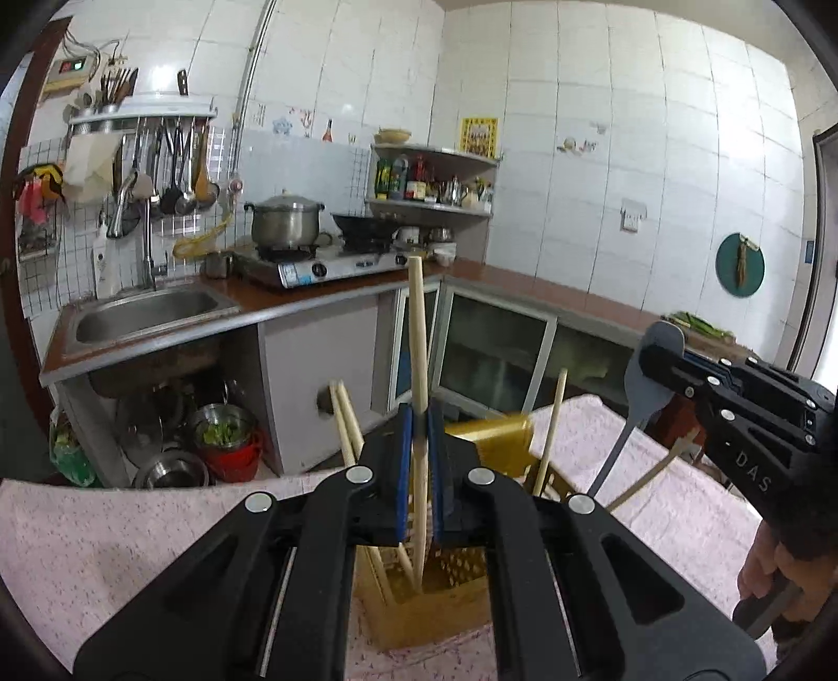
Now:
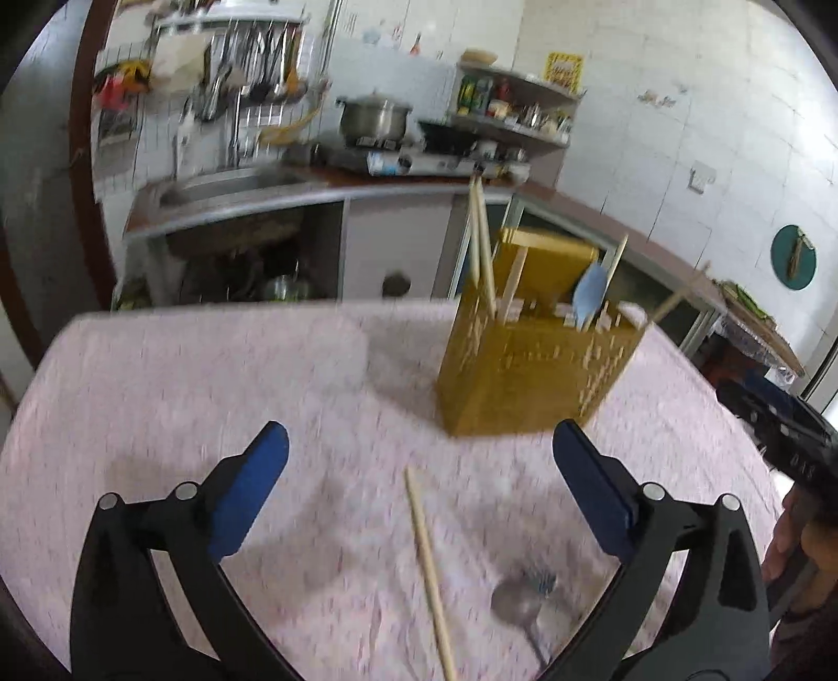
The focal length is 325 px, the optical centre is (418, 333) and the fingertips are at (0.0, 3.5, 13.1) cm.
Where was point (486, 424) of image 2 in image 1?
[419, 630]
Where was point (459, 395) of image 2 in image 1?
[385, 616]
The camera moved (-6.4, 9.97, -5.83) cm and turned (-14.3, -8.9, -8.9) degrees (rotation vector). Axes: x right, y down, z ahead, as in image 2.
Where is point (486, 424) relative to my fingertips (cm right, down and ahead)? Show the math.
In image 1: (419, 630)
Lens distortion: too large to triangulate
Depth by eye ~ 26.8 cm
Right of the camera ~ 5.9 cm
Down from the camera ~ 7.8 cm
From the fingertips = (right, down, depth) - fingertips = (5.9, 7.8, 26.8) - (0.0, 3.5, 13.1) = (5.9, 4.3, 13.7) cm
Would closing now pinch that exact spot? no
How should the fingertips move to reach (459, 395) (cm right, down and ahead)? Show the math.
In image 1: (385, 616)
Lens distortion: too large to triangulate
Depth by eye ~ 25.8 cm
Right of the camera = (x - centre x) * depth / focal length = (459 - 418) * 25.8 / 325 = 3.3 cm
Down from the camera = (y - centre y) * depth / focal length = (395 - 333) * 25.8 / 325 = 4.9 cm
From the fingertips = (right, down, depth) - fingertips = (3.3, 4.9, 25.8) - (0.0, 3.5, 13.1) = (3.3, 1.4, 12.7) cm
Would closing now pinch that exact spot? no
